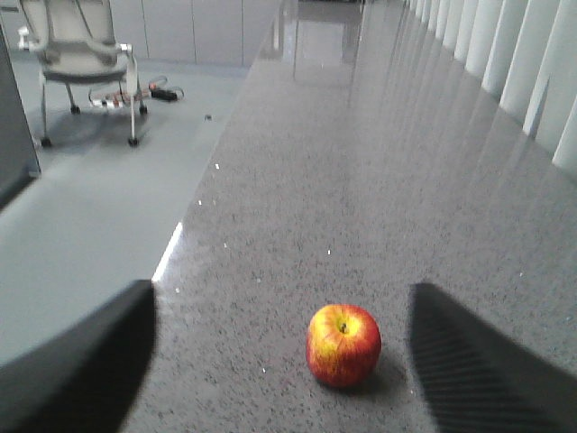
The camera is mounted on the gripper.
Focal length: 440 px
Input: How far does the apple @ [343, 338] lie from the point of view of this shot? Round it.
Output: From where the picture was taken, the apple @ [343, 338] is about 40cm away.
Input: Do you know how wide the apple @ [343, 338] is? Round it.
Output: The physical width of the apple @ [343, 338] comes out to 7cm.
